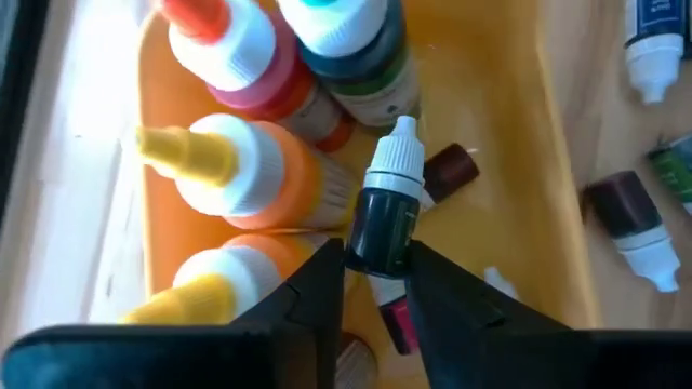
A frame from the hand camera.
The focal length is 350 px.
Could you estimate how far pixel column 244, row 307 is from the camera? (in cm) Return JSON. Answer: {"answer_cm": 8.8}
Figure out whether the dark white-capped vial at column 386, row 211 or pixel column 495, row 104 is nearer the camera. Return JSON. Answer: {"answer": "dark white-capped vial at column 386, row 211"}
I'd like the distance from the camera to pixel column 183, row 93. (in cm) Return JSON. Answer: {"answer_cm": 13.8}
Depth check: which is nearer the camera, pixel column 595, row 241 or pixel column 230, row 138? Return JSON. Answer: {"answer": "pixel column 230, row 138"}
